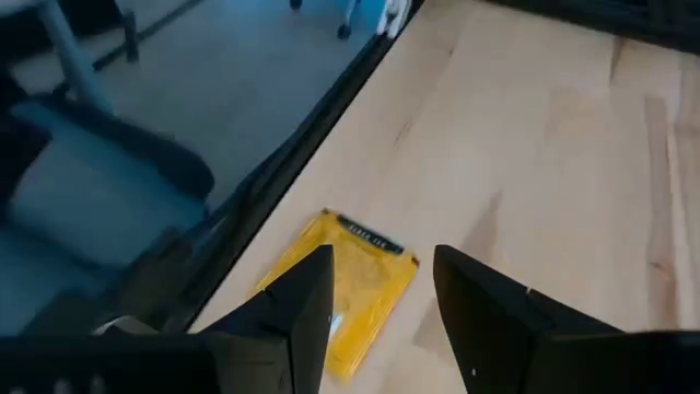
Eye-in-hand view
Query: what's the in-plane offset to the yellow tea packet near (349,287) from the tool tip's line
Answer in centimetres. A rough figure will do. Answer in JSON. Count right and down as positive.
Result: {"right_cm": -1, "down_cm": 5}
Query: Tell me whether the jaws would still fall short of the yellow tea packet near (349,287) once pushed 9 centimeters along their axis. Answer in JSON.
Result: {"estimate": false}
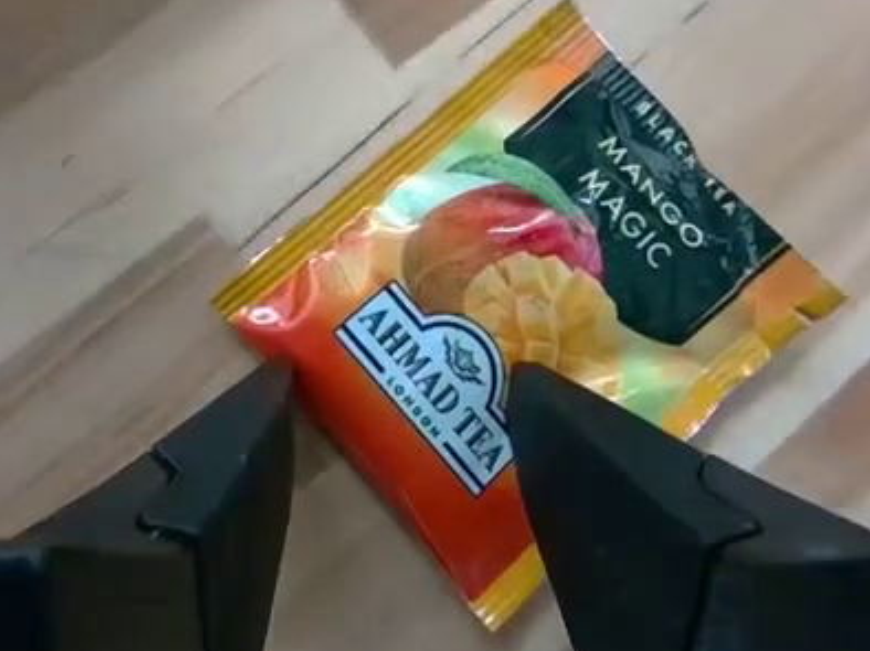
Query: what's the in-plane offset to the orange-and-green packet near (533,325) from the tool tip's line
Answer in centimetres. A rough figure will do. Answer in JSON. Positive means right and down.
Result: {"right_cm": 2, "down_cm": -1}
